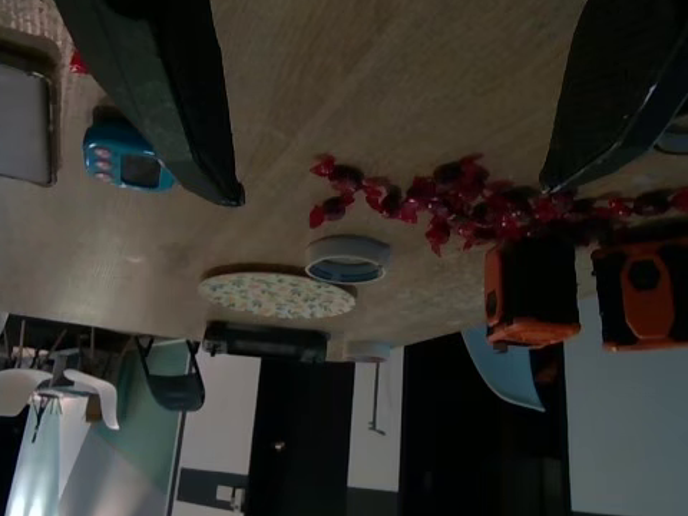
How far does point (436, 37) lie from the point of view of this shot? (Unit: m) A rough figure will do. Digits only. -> 0.27
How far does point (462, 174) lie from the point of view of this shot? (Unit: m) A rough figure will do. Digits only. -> 0.38
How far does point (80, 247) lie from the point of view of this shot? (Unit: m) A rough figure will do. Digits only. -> 0.58
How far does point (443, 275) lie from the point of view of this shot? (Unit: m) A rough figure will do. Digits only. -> 0.61
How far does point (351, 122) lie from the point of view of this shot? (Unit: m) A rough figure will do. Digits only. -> 0.34
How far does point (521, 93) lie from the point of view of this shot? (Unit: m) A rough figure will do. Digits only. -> 0.30
